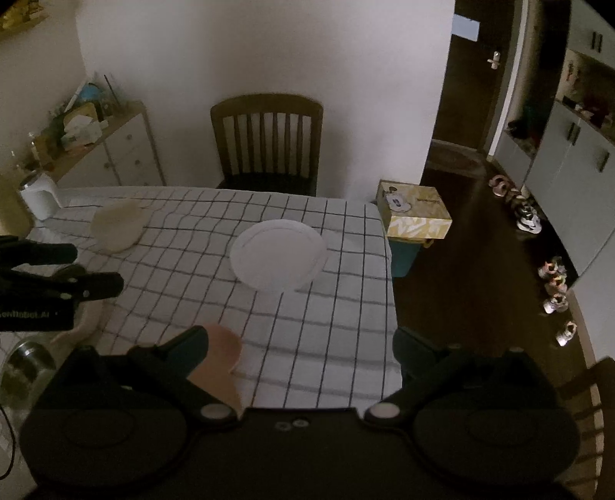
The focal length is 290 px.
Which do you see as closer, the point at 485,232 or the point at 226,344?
the point at 226,344

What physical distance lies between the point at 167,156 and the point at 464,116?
2641 millimetres

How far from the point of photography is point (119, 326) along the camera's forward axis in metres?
0.375

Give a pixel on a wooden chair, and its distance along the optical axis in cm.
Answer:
(267, 143), 115.9 cm

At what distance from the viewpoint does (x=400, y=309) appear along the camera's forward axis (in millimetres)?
1282

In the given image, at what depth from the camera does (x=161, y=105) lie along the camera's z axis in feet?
3.497

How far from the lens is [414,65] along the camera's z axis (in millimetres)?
820

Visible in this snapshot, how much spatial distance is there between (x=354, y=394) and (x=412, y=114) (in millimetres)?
1062

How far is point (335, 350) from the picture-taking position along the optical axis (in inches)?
14.31

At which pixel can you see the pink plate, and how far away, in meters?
[221, 358], 0.328 meters

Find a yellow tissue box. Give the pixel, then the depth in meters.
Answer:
(415, 212), 1.087 meters

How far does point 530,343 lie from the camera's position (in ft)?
3.624

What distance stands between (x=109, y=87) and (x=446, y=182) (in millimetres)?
2344

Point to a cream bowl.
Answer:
[115,226]

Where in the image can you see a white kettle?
[38,194]

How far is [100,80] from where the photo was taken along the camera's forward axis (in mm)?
936

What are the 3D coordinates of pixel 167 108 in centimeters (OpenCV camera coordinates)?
(-62.1, -70.7, 108.0)

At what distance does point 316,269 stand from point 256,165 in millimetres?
919

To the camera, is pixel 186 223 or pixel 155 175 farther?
pixel 155 175

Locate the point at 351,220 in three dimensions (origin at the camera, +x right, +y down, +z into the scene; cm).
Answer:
(9.4, -7.9, 53.3)

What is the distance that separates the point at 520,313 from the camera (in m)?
1.228

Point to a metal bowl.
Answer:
(27, 358)

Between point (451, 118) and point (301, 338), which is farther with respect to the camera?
point (451, 118)
